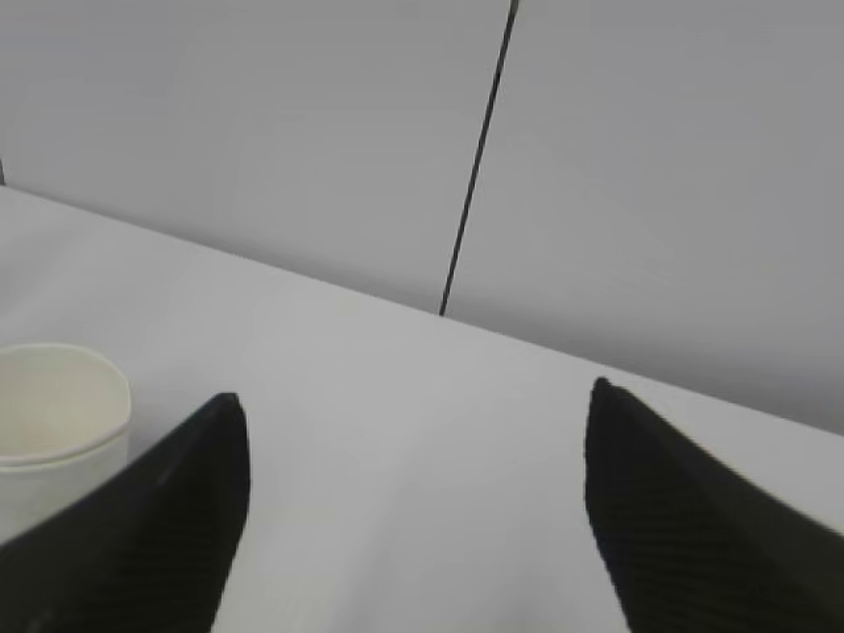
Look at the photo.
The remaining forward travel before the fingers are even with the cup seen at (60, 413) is 0.16 meters.
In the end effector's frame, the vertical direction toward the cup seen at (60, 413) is down.
